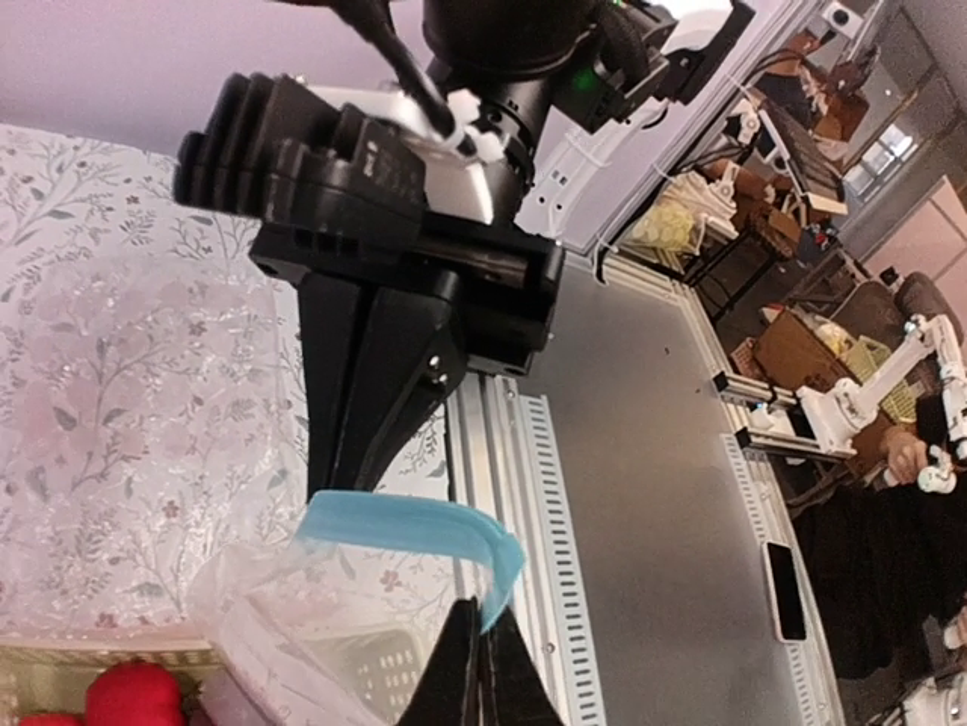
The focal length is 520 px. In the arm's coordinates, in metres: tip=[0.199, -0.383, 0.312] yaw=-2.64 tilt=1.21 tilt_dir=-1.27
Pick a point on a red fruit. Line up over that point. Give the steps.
Red fruit: at (136, 694)
Going straight down, the gripper lands at: (286, 682)
Offset right in the picture: about -0.095 m
Offset up in the picture: about -0.034 m
Picture right, in the arm's axes = (cos(yaw), sin(yaw)) = (cos(-2.64), sin(-2.64)) = (-0.877, -0.481)
Picture up, in the arm's axes = (-sin(yaw), cos(yaw)) = (0.481, -0.877)
Move = offset right * picture right + offset up * picture up = -0.095 * (-0.877, -0.481) + (-0.034) * (0.481, -0.877) = (0.067, 0.076) m
New position = tip + move = (0.199, -0.383) + (0.067, 0.076) = (0.266, -0.307) m
Distance to move = sqrt(0.067^2 + 0.076^2) = 0.101 m
Lined up to begin with (within 0.02 m)? 0.101 >= 0.02, so no
